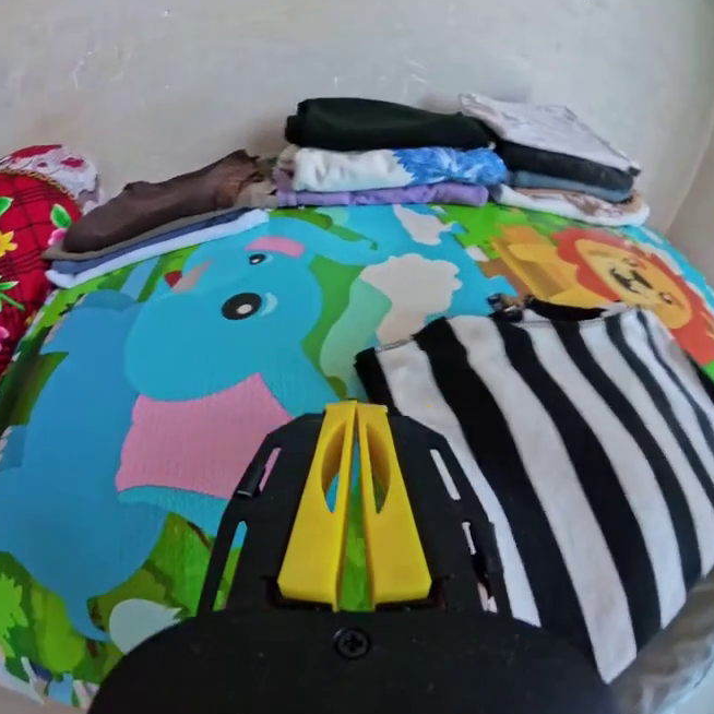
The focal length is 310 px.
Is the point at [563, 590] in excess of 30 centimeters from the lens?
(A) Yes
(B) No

B

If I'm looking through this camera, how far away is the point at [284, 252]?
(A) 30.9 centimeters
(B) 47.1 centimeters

B

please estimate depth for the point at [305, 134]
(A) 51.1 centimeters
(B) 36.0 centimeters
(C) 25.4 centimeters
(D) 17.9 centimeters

A

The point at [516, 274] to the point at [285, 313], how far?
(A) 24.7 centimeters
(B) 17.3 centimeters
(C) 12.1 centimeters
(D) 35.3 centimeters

D

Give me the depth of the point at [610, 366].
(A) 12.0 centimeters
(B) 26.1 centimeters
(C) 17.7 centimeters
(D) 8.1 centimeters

B

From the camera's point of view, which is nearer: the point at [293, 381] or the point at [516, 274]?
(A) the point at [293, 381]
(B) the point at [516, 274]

A

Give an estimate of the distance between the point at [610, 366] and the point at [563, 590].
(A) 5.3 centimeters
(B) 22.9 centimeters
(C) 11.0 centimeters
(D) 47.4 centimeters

B

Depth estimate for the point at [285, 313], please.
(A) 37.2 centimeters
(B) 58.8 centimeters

A

